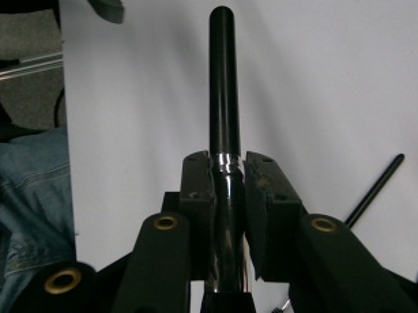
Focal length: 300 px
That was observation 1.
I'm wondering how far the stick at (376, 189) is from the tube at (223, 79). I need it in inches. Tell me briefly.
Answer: About 6.6 in apart.
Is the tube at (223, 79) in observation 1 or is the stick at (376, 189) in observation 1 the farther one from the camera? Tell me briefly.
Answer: Farther: the stick
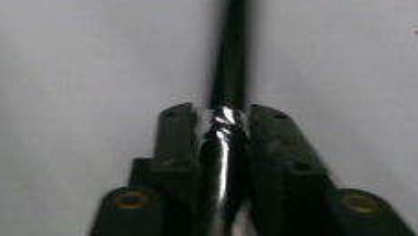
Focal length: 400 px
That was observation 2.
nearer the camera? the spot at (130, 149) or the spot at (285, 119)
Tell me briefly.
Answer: That's the spot at (285, 119).
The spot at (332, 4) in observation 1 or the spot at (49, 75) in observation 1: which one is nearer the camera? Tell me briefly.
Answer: The spot at (332, 4) in observation 1 is closest.
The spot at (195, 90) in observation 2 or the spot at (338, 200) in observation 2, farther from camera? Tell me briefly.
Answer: Looks like the spot at (195, 90) in observation 2.
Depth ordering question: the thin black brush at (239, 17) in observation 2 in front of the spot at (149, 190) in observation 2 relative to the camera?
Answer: No.
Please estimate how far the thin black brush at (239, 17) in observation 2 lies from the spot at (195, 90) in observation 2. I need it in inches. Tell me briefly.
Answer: I'd say 1.2 in.
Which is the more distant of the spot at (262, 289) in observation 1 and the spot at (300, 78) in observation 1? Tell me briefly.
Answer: The spot at (300, 78) in observation 1, I'd say.
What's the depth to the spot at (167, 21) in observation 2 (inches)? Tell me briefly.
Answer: The camera is 5.0 in from the spot at (167, 21) in observation 2.
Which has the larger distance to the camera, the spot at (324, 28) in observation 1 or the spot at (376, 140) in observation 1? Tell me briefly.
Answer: I'd go with the spot at (324, 28) in observation 1.
